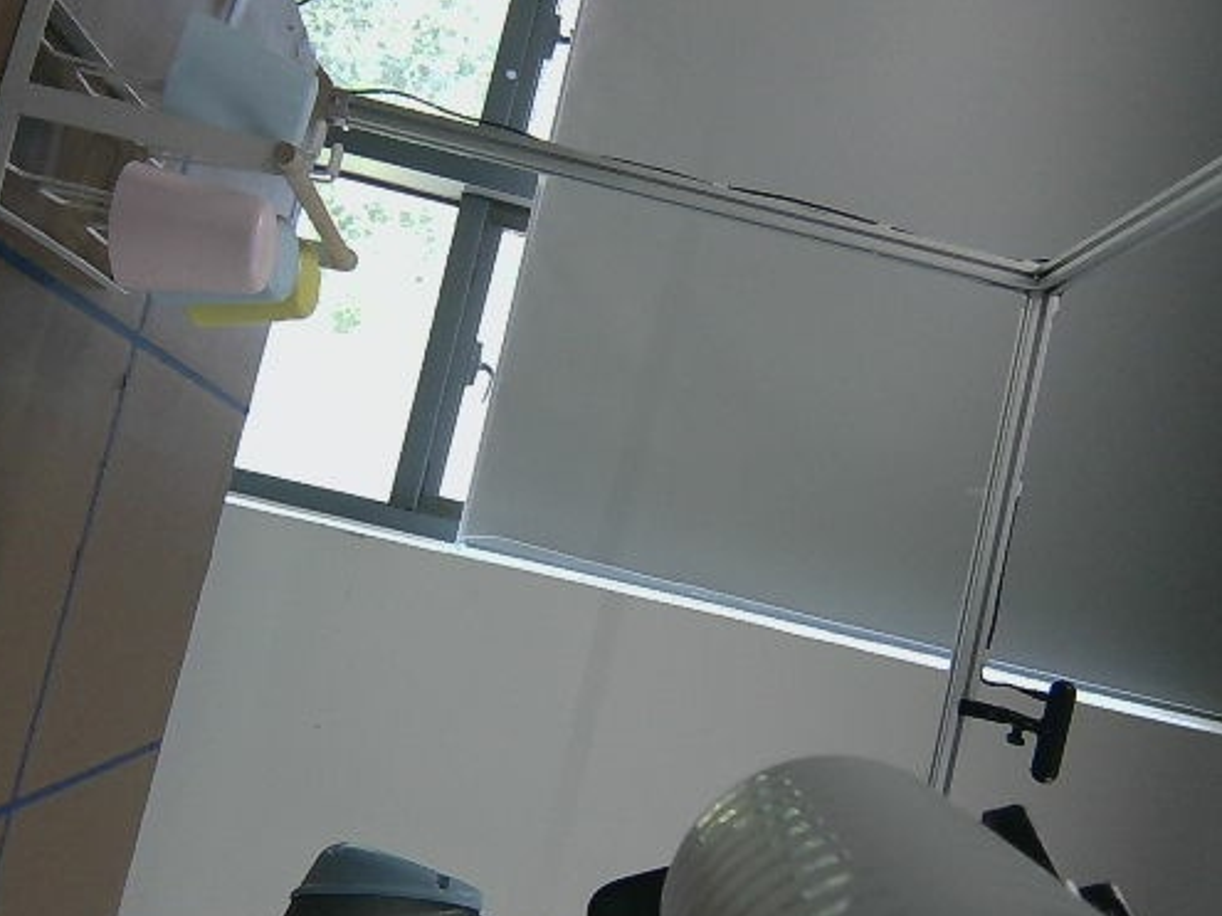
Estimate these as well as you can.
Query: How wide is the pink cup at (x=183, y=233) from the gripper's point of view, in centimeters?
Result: Best guess: 6 centimeters.
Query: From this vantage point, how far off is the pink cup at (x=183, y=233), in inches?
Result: Estimated at 26 inches.
